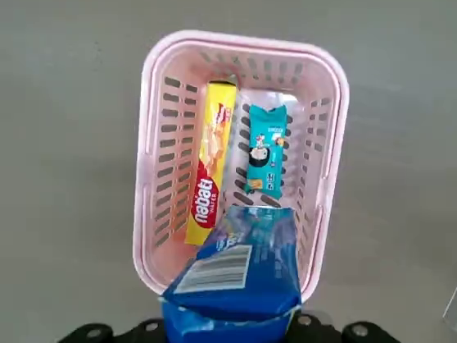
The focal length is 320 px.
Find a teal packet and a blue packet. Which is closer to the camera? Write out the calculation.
Teal packet: at (268, 123), depth ~ 42.0 cm
Blue packet: at (232, 304), depth ~ 9.8 cm
Depths: 9.8 < 42.0
Closer to the camera: blue packet
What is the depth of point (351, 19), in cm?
42.5
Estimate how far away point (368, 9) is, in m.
0.42
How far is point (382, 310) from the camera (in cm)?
49.8
